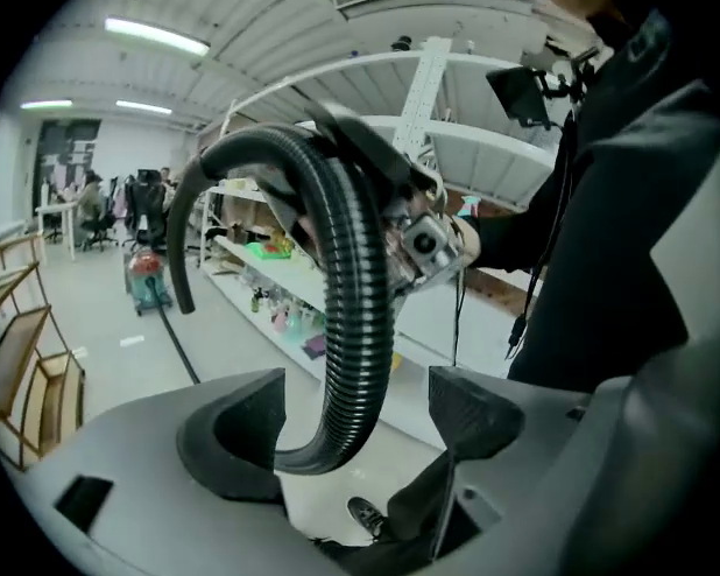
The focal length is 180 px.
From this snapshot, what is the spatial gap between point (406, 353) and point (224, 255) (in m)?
1.955

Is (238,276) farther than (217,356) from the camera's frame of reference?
Yes

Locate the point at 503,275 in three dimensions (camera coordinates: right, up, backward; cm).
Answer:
(45.2, 3.6, -46.4)

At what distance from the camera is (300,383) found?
1.041m

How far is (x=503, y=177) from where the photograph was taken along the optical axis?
0.622 meters

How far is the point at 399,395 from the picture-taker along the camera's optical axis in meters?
0.948

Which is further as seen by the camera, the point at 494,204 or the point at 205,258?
the point at 205,258

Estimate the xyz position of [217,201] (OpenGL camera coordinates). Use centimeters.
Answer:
(-215.3, 129.6, -207.0)

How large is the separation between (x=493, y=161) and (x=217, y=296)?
2349 mm

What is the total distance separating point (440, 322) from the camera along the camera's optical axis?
0.642 meters

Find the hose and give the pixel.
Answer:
(353,335)

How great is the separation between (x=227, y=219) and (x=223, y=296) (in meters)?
1.699

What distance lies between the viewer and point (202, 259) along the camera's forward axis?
5.461 ft

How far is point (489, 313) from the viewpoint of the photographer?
0.550 metres

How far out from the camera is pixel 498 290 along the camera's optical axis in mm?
1027

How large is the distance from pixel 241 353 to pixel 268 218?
5.210 ft

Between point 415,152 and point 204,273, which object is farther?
point 204,273

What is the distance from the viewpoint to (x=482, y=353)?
580 millimetres
